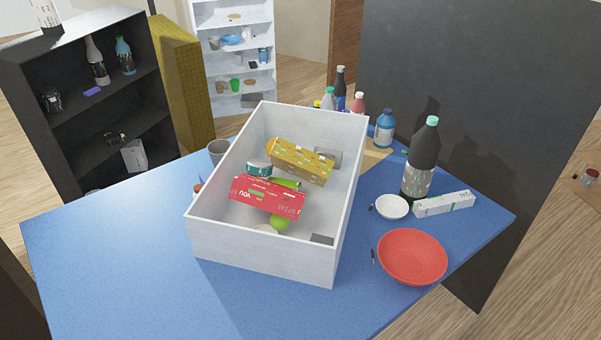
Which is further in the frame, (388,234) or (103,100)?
(103,100)

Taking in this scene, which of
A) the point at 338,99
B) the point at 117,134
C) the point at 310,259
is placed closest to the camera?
the point at 310,259

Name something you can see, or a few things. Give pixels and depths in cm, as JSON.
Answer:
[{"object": "bottle", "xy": [421, 162], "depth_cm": 115.6}, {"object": "box", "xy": [267, 195], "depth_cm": 106.8}, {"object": "can", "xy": [259, 168], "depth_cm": 119.2}, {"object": "bowl", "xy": [412, 256], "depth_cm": 111.6}]

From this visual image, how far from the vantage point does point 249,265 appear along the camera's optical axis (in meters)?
1.069

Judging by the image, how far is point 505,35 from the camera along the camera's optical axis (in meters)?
1.220

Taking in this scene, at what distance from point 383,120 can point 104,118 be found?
4.654ft

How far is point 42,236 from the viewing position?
46.01 inches

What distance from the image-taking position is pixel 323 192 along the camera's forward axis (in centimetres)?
131.6

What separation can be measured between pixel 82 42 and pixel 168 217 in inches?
41.85

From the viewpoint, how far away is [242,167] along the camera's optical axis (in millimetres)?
1358

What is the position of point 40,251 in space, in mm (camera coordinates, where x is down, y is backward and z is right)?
(236, -1127, -748)

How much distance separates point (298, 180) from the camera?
53.61 inches

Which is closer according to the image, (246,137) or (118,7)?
(246,137)

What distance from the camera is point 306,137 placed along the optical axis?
4.893 feet

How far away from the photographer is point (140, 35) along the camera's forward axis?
1.872 m

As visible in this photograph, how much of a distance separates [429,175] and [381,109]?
67.5 cm

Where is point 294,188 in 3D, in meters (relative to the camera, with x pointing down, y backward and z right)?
(0.059, -1.227, -0.019)

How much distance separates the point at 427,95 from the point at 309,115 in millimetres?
500
